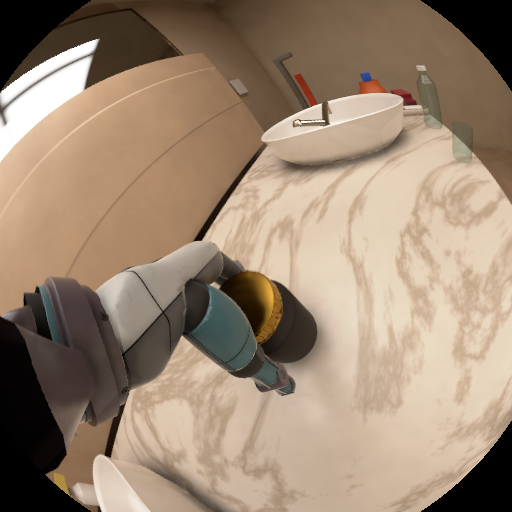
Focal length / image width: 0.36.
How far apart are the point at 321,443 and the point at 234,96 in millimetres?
1342

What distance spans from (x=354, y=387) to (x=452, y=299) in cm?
17.4

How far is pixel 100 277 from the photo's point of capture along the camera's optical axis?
1.263 ft

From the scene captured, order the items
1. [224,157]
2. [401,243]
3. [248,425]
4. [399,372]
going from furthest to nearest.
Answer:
[224,157]
[401,243]
[248,425]
[399,372]

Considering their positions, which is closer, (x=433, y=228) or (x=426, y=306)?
(x=426, y=306)

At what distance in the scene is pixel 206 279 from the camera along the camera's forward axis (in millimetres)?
118

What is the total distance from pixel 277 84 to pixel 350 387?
2.554 metres

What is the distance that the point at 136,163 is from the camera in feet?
1.486

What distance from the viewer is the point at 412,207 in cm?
24.2

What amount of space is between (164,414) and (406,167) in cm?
78.6

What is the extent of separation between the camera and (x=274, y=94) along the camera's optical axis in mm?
1429

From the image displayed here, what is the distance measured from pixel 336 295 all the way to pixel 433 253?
173 mm

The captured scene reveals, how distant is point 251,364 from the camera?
0.105 m

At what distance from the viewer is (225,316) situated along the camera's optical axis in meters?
0.095

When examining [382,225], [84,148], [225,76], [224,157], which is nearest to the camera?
[382,225]

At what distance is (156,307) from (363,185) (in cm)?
43.4

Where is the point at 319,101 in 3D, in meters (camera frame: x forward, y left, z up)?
(1.508, -0.739, 1.798)

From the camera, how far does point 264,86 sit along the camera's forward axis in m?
1.292

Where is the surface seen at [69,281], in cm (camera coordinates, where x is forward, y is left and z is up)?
(4.4, 7.1, -1.0)

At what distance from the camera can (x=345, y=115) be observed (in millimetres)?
530

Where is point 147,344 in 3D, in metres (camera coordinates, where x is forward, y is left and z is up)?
(0.057, 0.042, -0.034)

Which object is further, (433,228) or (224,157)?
(224,157)

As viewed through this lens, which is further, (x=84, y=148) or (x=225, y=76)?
(x=225, y=76)
